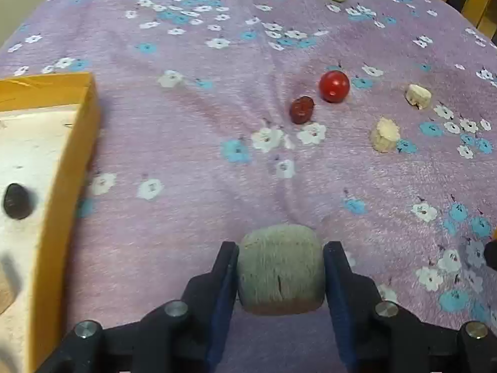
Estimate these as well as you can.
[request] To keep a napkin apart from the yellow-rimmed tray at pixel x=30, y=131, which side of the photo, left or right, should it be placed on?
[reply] right
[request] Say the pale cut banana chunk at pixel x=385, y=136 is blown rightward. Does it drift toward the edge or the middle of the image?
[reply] the edge
